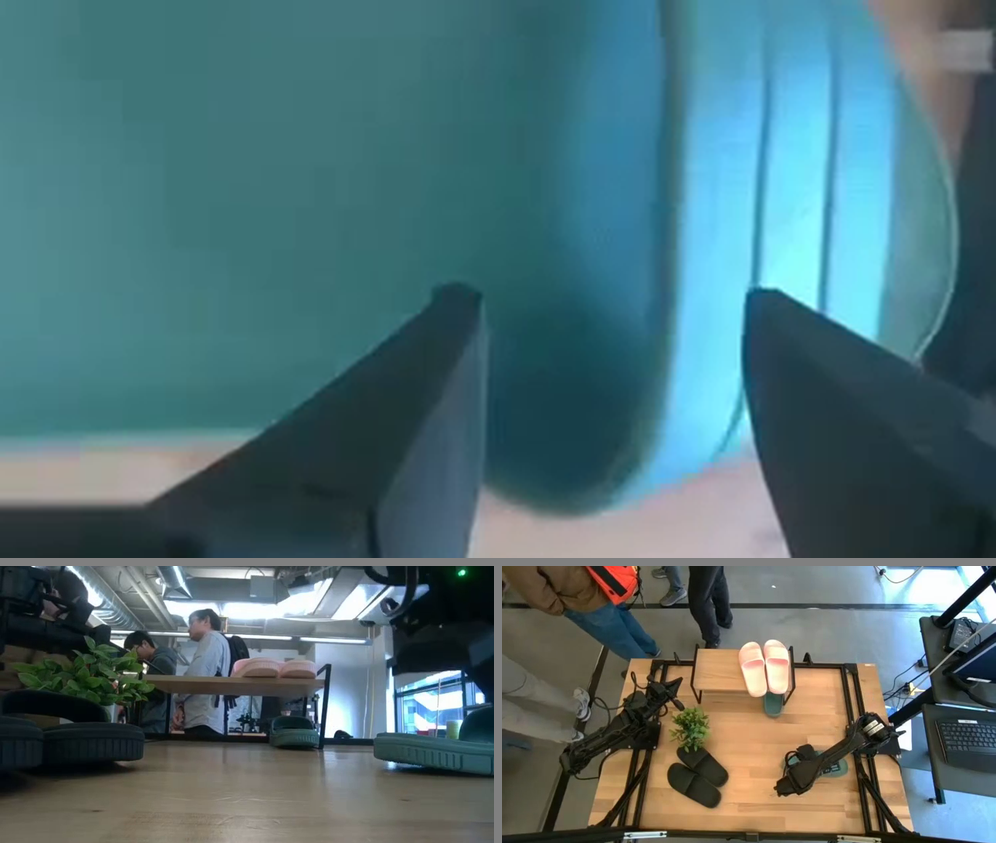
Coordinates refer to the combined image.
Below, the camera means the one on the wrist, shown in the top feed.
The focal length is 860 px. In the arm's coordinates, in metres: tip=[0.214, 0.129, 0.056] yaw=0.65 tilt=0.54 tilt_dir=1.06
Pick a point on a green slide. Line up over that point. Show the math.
Green slide: pixel (230, 121)
Spot straight below the gripper: (440, 222)
Error right in the image ≈ -0.037 m
Error up in the image ≈ 0.021 m
Image right, in the arm's axes = (cos(yaw), sin(yaw)) = (cos(0.65), sin(0.65)) = (0.796, 0.605)
Image up, in the arm's axes = (-sin(yaw), cos(yaw)) = (-0.605, 0.796)
Move = error right × image right + error up × image up = -0.037 × (0.796, 0.605) + 0.021 × (-0.605, 0.796) = (-0.042, -0.006) m
New position = tip + move = (0.214, 0.129) + (-0.042, -0.006) = (0.172, 0.123) m
Distance to move = √((-0.042)² + (-0.006)²) = 0.042 m
Already lined up (within 0.02 m)? 0.042 ≥ 0.02, so no
